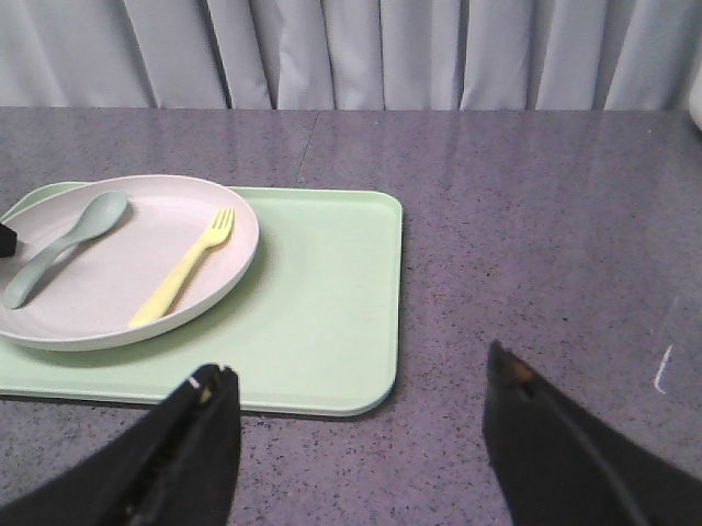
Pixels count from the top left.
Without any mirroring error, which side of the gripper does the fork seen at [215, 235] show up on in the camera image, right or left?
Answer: left
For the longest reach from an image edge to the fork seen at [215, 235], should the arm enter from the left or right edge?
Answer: right
